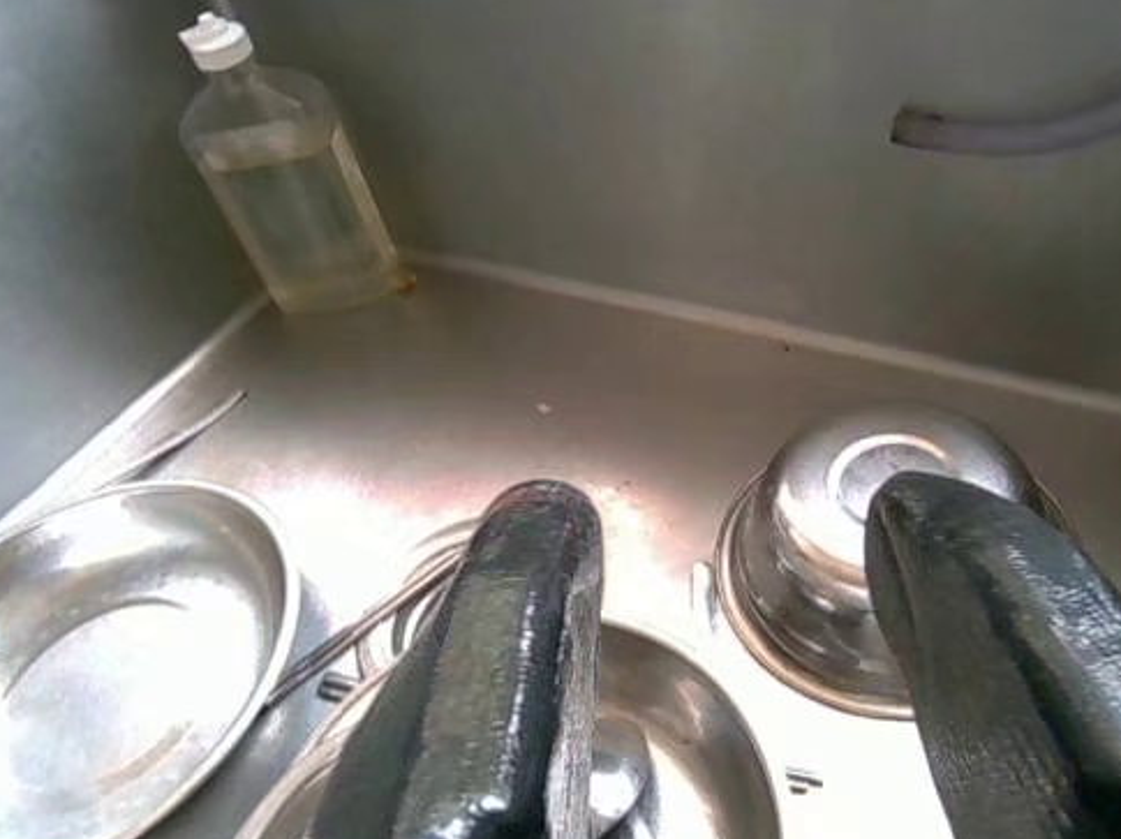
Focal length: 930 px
the bottle at x=287, y=176 width across: 0.08 metres
max dimension of the bottle at x=287, y=176: 0.17 metres
the bottle at x=287, y=176 depth (from camera): 0.50 metres
